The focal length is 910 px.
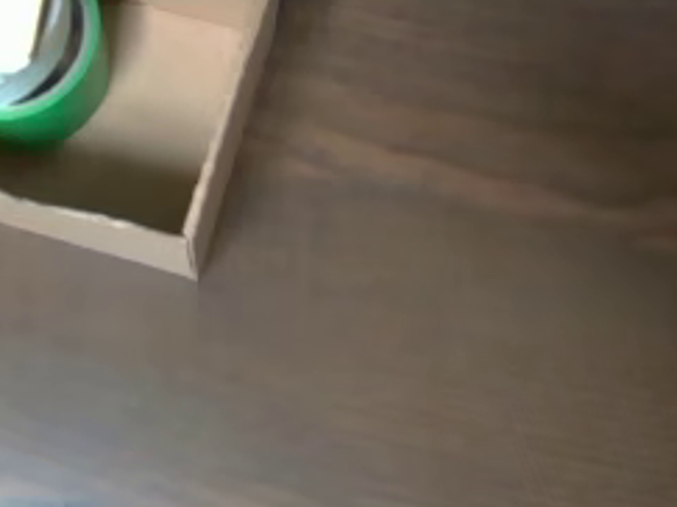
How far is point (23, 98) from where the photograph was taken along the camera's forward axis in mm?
393

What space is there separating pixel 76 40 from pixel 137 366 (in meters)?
0.156

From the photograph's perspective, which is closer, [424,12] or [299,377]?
[299,377]

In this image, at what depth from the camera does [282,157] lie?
0.459m

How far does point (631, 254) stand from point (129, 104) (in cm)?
25.4

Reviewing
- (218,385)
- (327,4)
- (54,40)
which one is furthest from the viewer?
(327,4)

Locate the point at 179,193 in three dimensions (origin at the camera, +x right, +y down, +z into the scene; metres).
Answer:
(-0.080, -0.030, 0.449)

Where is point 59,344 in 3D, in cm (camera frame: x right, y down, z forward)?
(-13.7, 4.4, 42.8)

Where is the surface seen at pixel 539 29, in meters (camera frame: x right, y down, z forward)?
(0.095, -0.110, 0.488)

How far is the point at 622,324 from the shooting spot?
465 millimetres

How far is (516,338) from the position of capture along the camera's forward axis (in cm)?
45.7

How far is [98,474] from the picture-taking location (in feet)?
1.373

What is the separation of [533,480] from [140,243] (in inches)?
8.51

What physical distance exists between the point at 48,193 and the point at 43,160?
0.058 ft

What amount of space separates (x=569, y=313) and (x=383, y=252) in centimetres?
9.2

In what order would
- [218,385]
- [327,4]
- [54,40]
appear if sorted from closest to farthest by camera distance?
[54,40], [218,385], [327,4]

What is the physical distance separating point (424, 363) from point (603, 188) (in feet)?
0.400

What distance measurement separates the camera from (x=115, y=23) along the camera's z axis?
460 mm

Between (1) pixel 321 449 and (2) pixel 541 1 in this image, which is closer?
(1) pixel 321 449

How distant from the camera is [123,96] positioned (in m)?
0.454

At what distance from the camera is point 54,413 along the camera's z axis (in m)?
0.421

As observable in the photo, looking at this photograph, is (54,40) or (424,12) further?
(424,12)

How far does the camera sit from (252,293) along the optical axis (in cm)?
44.5
